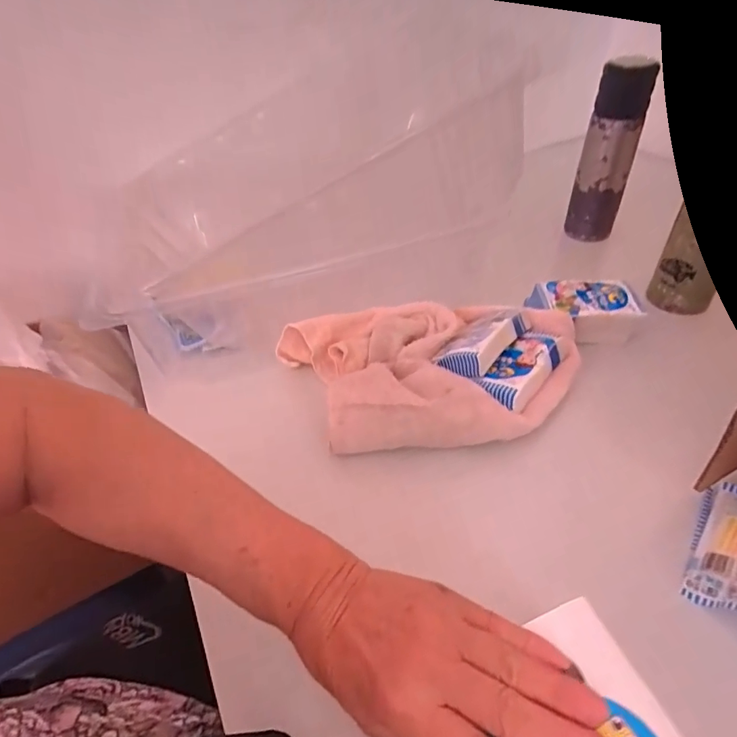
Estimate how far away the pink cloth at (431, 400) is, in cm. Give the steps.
Edges: (276, 355), (575, 336)
Real size ~ 30.4 cm
Apparent size = sqrt((575 - 276)**2 + (355 - 336)**2) = 300 px
Focal length ~ 460 px
Distance = focal length * real size / apparent size = 460 * 30.4 / 300 = 46.6 cm
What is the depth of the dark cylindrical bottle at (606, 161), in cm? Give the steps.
Edges: (635, 56), (581, 241)
Real size ~ 26.3 cm
Apparent size = sqrt((635 - 581)**2 + (241 - 56)**2) = 193 px
Distance = focal length * real size / apparent size = 460 * 26.3 / 193 = 62.7 cm
